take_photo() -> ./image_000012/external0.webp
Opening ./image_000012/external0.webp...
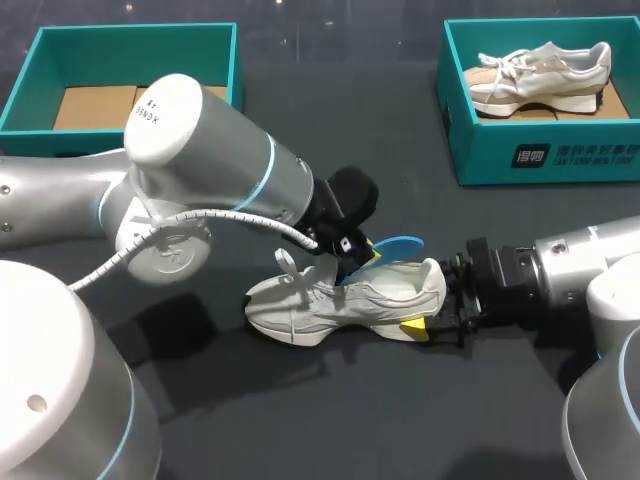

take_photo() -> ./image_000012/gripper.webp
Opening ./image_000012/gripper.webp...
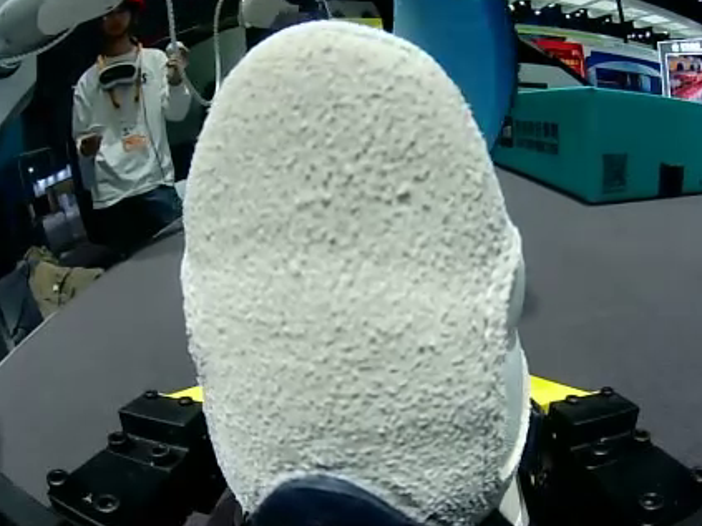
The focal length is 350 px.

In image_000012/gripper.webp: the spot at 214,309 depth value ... 6 cm
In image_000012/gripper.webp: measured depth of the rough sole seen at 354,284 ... 5 cm
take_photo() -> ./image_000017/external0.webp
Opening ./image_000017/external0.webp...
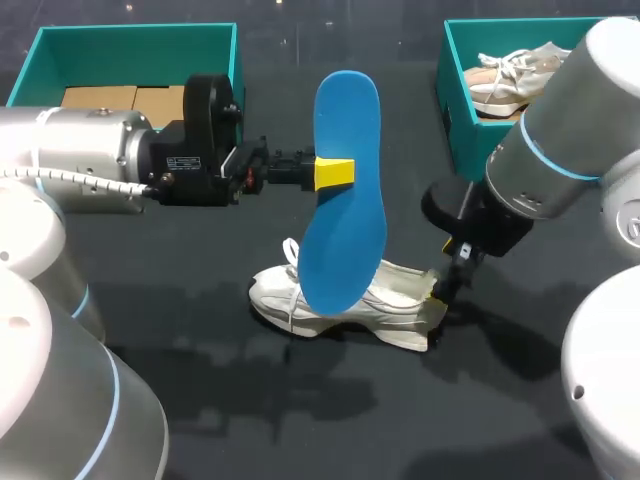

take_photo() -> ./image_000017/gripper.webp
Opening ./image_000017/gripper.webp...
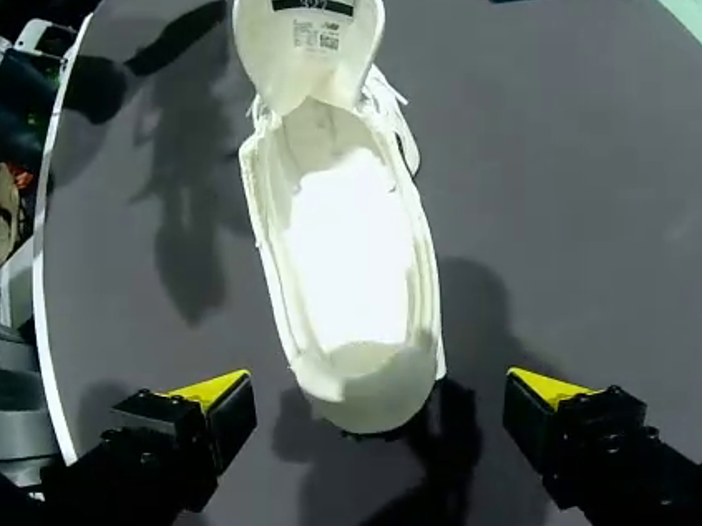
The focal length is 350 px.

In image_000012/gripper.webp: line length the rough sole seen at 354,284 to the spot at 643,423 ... 14 cm
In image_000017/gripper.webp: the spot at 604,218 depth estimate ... 22 cm
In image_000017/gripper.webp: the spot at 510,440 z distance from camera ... 20 cm
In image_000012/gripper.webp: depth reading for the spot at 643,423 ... 9 cm
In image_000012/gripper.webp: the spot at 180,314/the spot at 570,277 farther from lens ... the spot at 180,314
